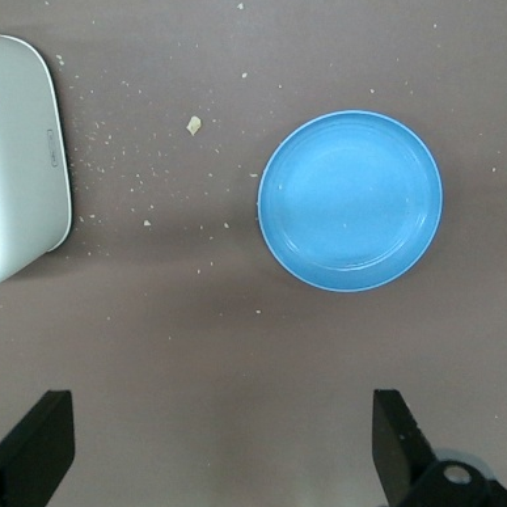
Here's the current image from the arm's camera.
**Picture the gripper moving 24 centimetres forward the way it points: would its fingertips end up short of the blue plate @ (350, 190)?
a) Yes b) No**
a)

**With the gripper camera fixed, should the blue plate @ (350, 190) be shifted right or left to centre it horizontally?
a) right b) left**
b)

